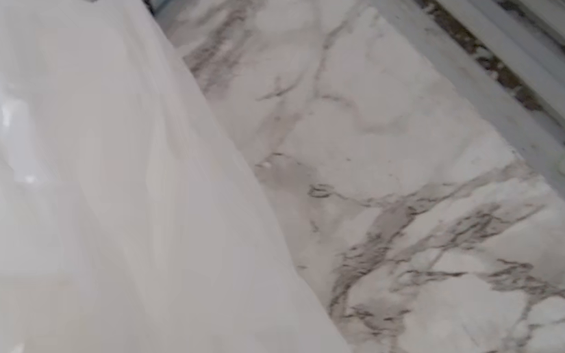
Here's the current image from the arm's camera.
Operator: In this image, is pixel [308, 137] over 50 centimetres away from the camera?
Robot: Nope
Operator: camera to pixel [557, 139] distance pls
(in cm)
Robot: 27.6 centimetres
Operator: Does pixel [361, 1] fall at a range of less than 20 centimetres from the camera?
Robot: Nope
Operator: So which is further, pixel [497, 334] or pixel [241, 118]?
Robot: Pixel [241, 118]
